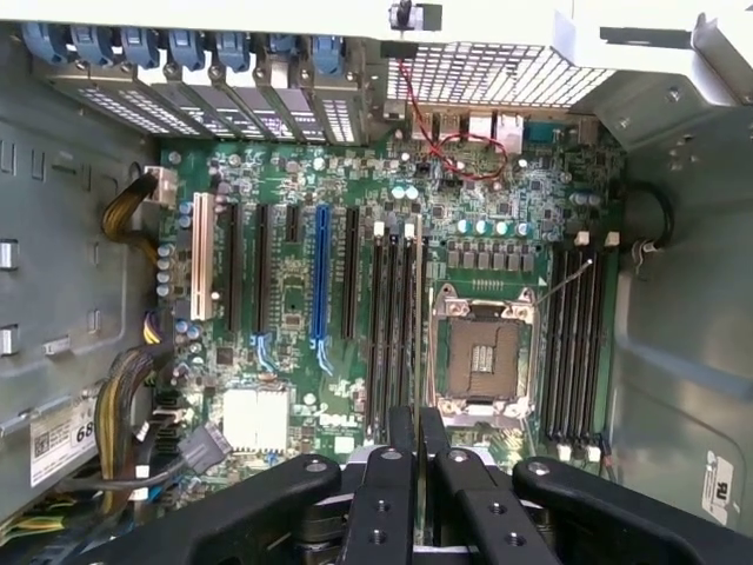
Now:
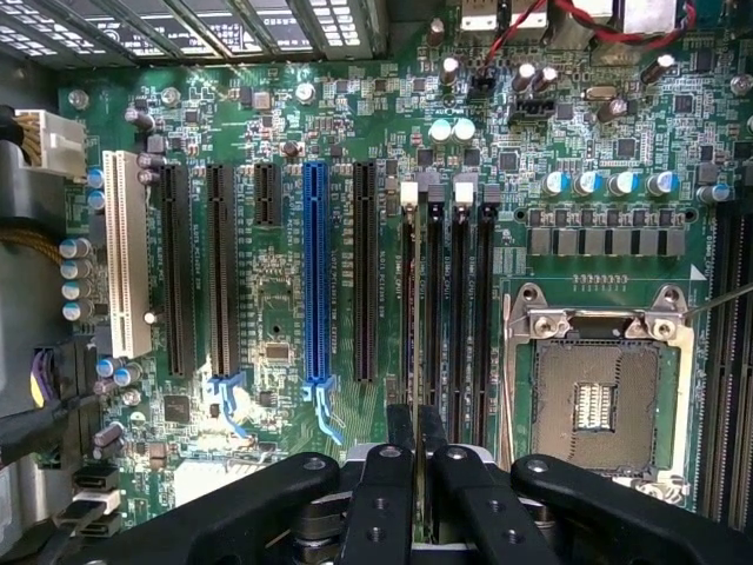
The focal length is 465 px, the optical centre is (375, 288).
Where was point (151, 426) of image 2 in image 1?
[206, 367]
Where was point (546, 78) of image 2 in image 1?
[458, 167]
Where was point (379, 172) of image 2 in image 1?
[361, 214]
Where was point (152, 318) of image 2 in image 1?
[216, 296]
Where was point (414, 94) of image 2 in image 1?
[384, 169]
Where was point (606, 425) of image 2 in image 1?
[489, 370]
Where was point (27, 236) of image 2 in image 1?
[141, 241]
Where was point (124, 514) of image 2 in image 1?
[184, 425]
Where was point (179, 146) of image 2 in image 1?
[237, 190]
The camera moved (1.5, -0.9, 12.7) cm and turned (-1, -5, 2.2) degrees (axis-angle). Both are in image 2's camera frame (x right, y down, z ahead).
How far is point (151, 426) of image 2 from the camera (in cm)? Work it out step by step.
Same point in image 1: (206, 367)
Lens distortion: small
Without the rotation = (206, 367) rotated by (1, 5, -2.2) degrees = (254, 362)
Shift in x = 254 - 151 = 103 px
Pixels from centre = 254 - 375 = -121 px
Depth = (focal length × move right - pixels from centre × move ahead) / shift = (465 × 1.5 - (-121) × 12.7) / 103 = (697.5 - (-1536.7)) / 103 = 2234.2 / 103 = 21.7 cm
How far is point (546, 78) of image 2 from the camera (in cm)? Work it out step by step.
Same point in image 1: (458, 167)
Lens distortion: small
Without the rotation = (458, 167) rotated by (1, 5, -2.2) degrees = (496, 152)
Shift in y = 152 - 78 = 74 px
Pixels from centre = 152 - 288 = -136 px
Depth = (focal length × move down - pixels from centre × move ahead) / shift = (465 × (-0.9) - (-136) × 12.7) / 74 = (-418.5 - (-1727.2)) / 74 = 1308.7 / 74 = 17.7 cm
